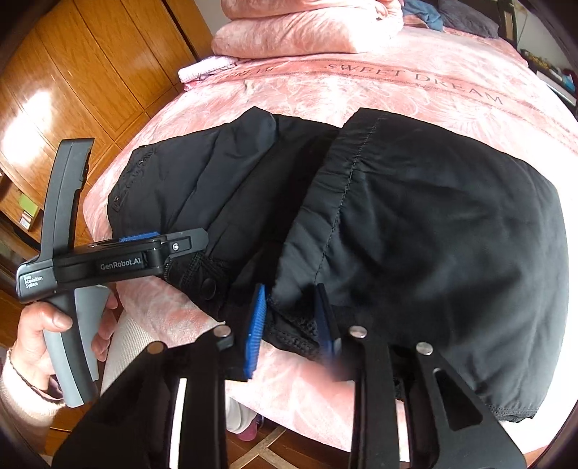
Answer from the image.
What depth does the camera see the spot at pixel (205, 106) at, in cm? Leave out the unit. 48.5
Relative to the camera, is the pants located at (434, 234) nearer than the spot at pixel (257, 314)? no
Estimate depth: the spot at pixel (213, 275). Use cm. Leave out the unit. 17.1
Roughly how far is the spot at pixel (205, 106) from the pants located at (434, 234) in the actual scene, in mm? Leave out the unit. 598
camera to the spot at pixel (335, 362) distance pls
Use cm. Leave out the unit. 6.7
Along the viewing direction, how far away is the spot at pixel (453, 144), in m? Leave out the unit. 0.128
